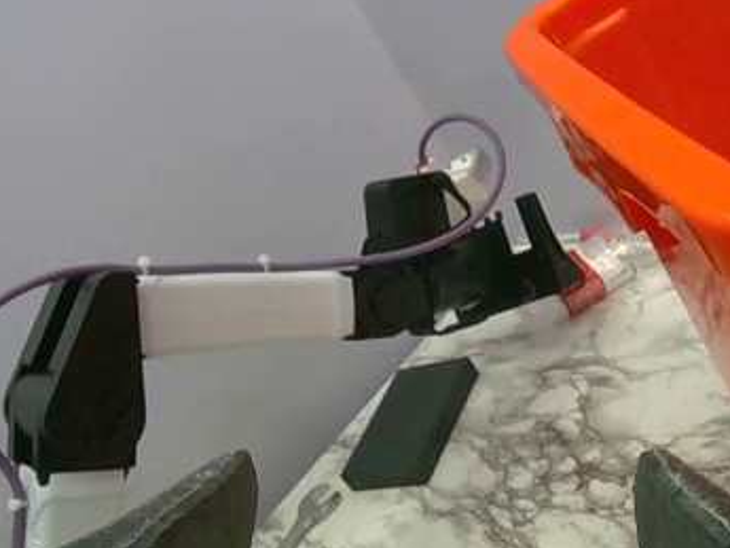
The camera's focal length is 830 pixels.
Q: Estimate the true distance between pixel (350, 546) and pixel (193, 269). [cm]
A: about 33.2 centimeters
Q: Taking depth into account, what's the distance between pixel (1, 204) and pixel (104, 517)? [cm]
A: about 38.2 centimeters
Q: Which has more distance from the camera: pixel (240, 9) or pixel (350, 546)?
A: pixel (240, 9)
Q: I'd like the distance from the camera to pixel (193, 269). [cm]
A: about 60.7 centimeters
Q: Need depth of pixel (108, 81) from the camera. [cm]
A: about 87.3 centimeters
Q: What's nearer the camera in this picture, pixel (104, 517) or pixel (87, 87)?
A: pixel (104, 517)
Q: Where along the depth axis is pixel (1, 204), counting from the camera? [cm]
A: about 81.5 centimeters
